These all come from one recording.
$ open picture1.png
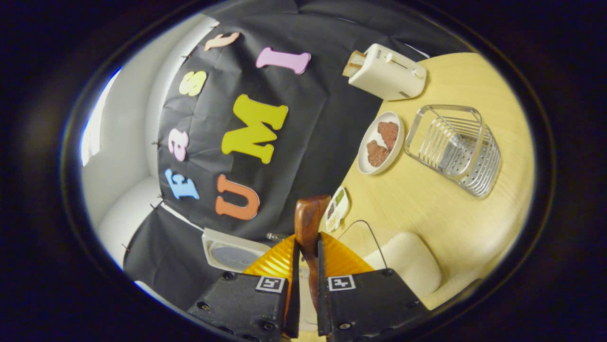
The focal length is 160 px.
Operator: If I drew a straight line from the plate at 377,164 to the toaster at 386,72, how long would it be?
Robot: approximately 271 millimetres
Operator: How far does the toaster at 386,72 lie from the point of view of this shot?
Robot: approximately 227 millimetres
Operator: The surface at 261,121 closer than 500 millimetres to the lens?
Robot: nope
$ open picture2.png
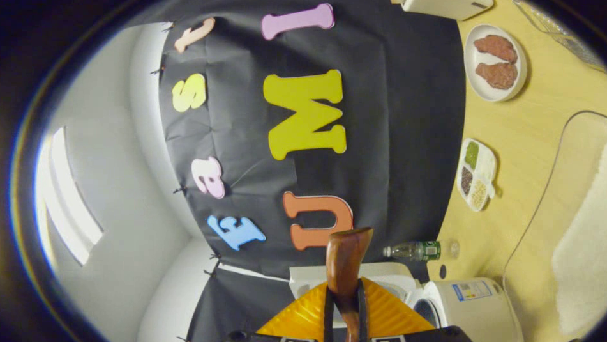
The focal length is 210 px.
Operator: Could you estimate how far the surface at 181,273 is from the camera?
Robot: approximately 1492 millimetres
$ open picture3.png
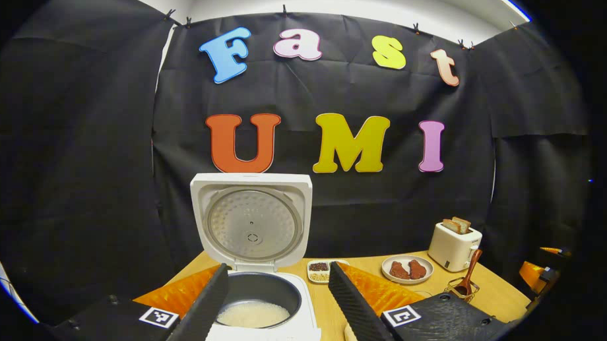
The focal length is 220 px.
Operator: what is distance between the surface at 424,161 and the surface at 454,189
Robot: approximately 275 millimetres
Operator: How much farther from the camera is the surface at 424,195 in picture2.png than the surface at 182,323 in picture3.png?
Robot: 605 millimetres
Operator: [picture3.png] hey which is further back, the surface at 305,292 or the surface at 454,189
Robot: the surface at 454,189
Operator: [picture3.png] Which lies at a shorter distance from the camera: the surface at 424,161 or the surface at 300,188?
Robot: the surface at 300,188
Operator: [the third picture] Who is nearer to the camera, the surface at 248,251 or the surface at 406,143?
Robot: the surface at 248,251
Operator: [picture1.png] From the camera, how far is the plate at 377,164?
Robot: approximately 377 millimetres
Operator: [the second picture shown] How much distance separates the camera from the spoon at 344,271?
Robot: approximately 103 millimetres
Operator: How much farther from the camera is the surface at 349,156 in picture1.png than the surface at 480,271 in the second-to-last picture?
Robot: 511 millimetres
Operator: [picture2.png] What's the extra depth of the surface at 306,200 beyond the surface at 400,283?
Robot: approximately 552 millimetres
